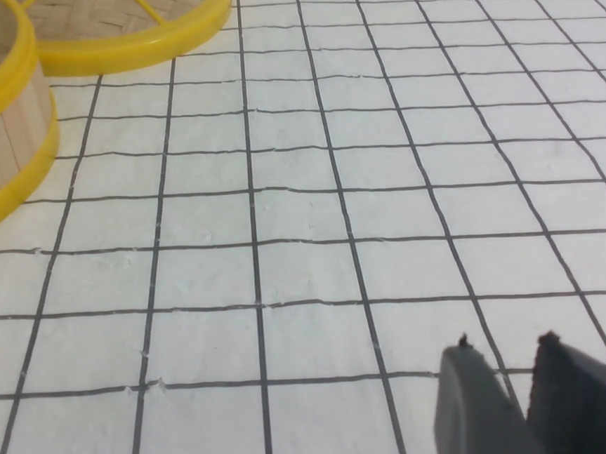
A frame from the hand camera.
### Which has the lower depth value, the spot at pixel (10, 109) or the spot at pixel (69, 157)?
spot at pixel (10, 109)

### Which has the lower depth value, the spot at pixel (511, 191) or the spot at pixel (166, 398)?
spot at pixel (166, 398)

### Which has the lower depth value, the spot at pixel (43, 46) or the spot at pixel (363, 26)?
spot at pixel (43, 46)

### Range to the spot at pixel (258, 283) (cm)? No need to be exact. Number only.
29

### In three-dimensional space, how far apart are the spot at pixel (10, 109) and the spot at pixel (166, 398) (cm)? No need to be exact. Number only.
16

